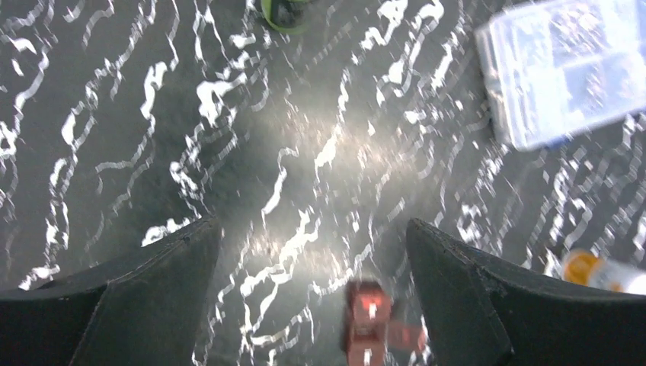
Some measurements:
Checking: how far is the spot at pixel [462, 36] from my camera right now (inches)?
That's 13.6 inches.

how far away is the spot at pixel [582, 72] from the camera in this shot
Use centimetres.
Looks like 34.4 centimetres.

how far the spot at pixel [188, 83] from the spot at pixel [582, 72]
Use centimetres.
approx 40.5 centimetres

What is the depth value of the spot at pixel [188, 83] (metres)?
About 0.310 metres.

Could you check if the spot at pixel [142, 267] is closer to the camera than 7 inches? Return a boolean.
true

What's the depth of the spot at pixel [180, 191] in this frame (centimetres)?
The depth is 32.3 centimetres.

